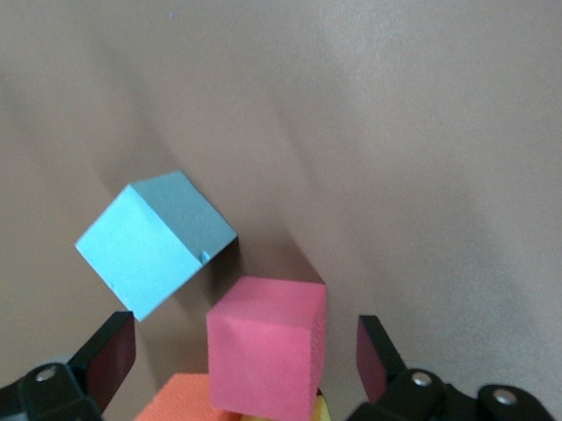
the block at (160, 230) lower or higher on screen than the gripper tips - higher
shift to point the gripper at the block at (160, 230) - 5.1 centimeters left, 3.6 centimeters up
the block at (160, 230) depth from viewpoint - 21.2 centimeters
